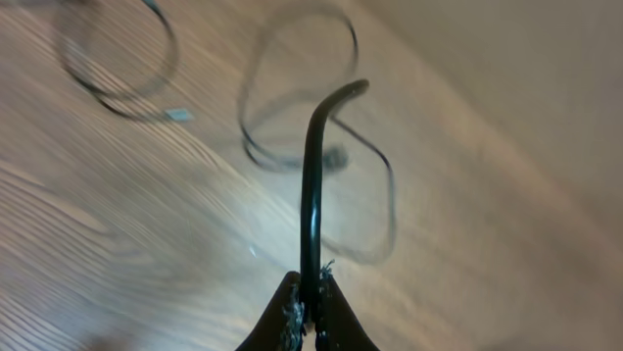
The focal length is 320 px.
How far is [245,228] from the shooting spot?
455 millimetres

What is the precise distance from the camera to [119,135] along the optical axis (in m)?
0.425

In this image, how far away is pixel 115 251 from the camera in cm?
40.5

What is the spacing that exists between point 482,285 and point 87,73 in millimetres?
703

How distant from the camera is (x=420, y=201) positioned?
0.547 m

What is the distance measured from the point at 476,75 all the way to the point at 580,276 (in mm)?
462

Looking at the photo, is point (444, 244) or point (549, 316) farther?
point (549, 316)

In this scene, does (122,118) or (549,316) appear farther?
(549,316)

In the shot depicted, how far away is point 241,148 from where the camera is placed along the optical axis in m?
0.470

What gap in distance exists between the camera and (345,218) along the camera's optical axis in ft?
1.648

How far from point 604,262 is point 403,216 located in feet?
1.610

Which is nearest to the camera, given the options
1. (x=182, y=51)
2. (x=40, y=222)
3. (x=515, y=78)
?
(x=40, y=222)

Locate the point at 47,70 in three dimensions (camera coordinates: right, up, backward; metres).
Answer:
(-0.344, 0.137, -0.411)

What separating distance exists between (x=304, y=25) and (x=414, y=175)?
0.314 metres

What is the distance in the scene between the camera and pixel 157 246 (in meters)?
0.420

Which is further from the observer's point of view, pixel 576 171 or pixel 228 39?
pixel 576 171

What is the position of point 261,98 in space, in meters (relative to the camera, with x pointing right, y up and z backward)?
(-0.077, 0.118, -0.489)

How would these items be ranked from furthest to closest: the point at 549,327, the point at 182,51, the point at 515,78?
the point at 549,327 → the point at 515,78 → the point at 182,51

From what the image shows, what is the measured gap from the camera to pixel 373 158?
53.2cm

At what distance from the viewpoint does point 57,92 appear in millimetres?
411

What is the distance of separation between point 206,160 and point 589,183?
69.5 centimetres

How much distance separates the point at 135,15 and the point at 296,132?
284mm

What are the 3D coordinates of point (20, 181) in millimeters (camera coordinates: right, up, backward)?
(-356, -8, -386)
